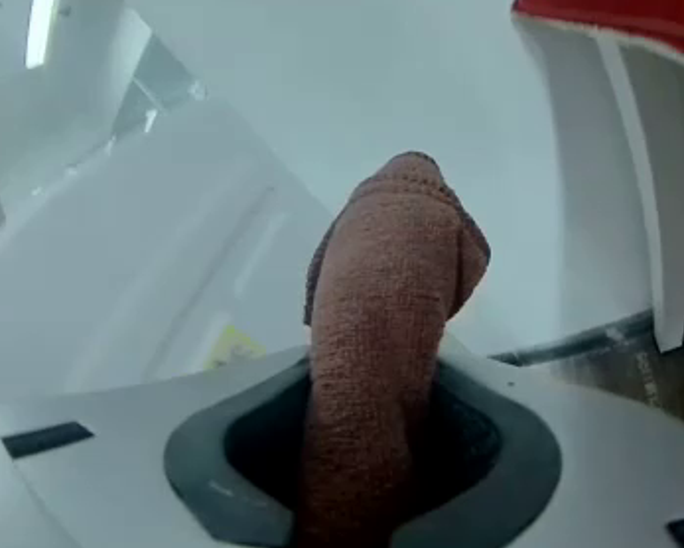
Find out if pixel (487, 91) is farther than 10 centimetres from the camera
Yes or no? Answer: Yes.
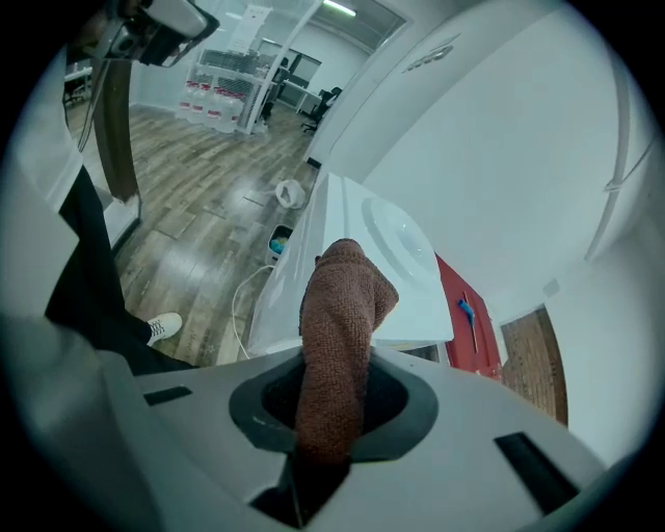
Find out if the brown cloth at (338, 322) is farther than 4 centimetres from the camera
Yes or no? Answer: Yes.
